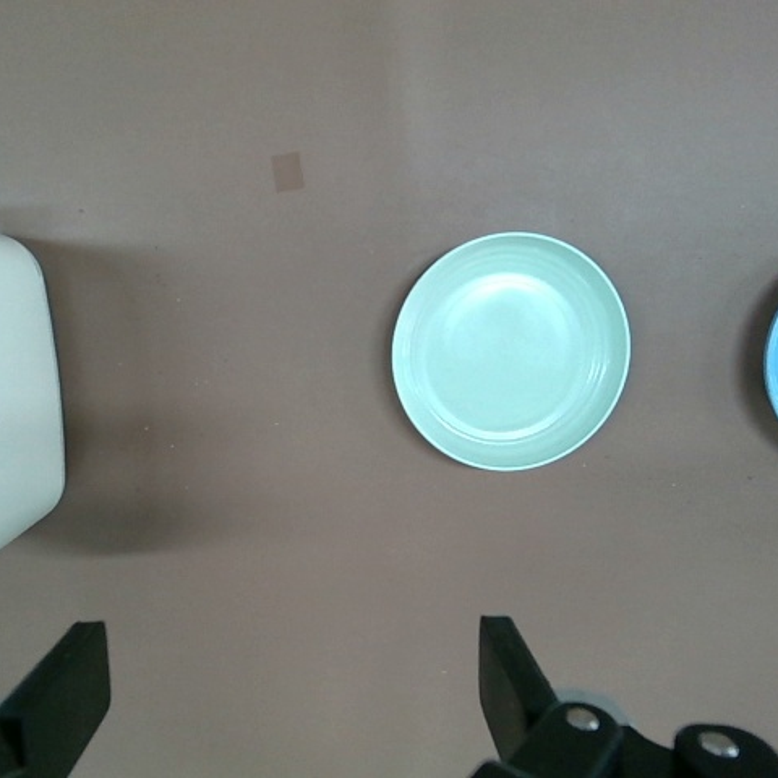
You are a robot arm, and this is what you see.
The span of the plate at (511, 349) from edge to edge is 20.1 cm.
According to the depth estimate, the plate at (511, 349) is 53.8 cm from the camera.
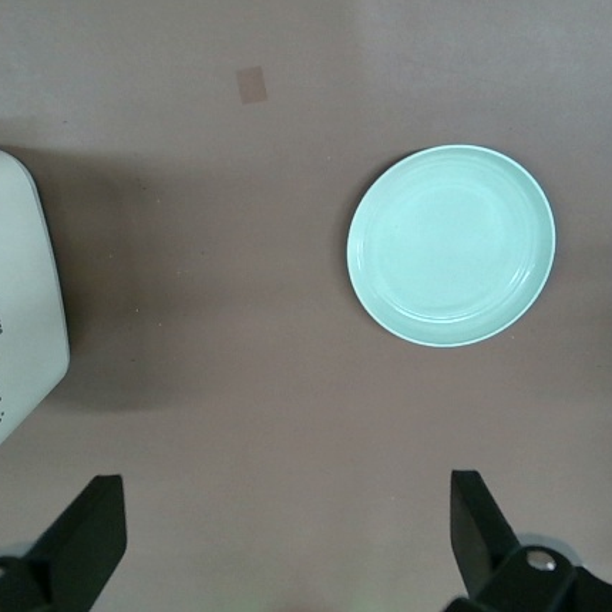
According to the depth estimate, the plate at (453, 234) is 53.8 cm from the camera.
